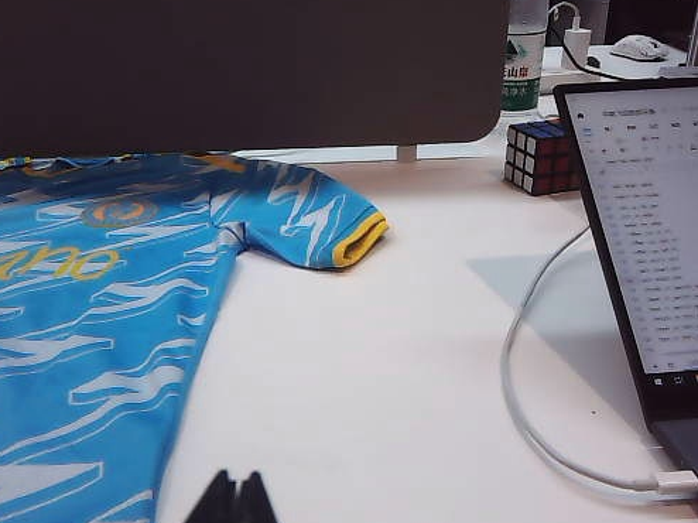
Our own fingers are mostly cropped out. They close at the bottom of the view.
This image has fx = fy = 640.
### From the tips of the fingers, how far forward along the approach axis is the open laptop located at (x=678, y=236) (cm)? Leave out the unit.
25.8

### Estimate the camera's range to the jersey located at (x=14, y=321). Use cm. Leave out the unit.
46.1

### The open laptop located at (x=678, y=236) right of the gripper? (Y/N)
Y

